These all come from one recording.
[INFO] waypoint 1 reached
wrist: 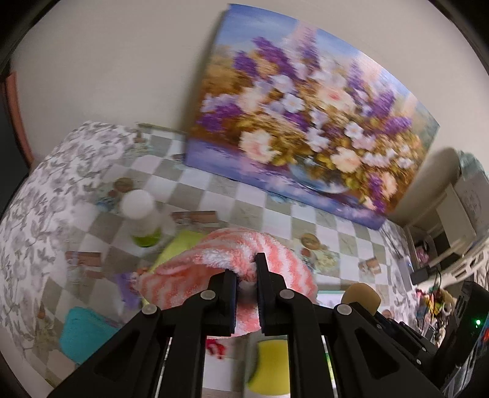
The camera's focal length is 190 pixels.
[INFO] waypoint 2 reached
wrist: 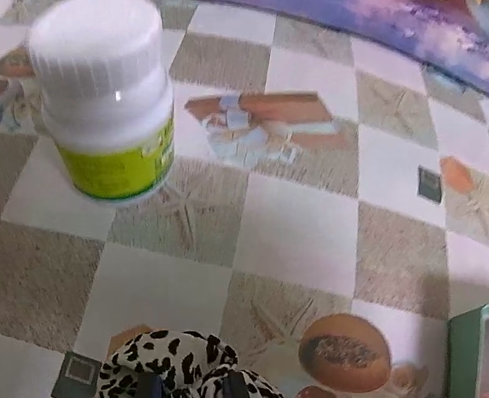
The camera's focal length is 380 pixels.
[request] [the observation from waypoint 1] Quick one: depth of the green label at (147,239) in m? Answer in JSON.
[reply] {"result_m": 0.263}
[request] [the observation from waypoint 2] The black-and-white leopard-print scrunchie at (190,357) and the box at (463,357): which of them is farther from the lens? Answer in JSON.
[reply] {"result": "box"}
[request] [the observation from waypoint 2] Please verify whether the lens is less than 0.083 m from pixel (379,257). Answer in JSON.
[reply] {"result": false}
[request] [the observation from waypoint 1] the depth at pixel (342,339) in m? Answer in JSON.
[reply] {"result_m": 0.050}
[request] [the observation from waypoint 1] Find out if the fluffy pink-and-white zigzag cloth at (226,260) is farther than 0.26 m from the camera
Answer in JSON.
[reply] {"result": false}
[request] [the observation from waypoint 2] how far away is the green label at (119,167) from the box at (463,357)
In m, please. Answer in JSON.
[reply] {"result_m": 0.197}
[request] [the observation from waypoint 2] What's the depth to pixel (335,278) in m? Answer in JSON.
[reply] {"result_m": 0.196}
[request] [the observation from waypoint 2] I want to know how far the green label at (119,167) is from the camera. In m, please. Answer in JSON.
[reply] {"result_m": 0.159}
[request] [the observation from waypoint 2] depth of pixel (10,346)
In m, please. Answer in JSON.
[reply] {"result_m": 0.151}
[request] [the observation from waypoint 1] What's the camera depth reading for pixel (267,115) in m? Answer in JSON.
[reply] {"result_m": 0.341}
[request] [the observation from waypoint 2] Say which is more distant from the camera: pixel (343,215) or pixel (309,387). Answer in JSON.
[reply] {"result": "pixel (343,215)"}
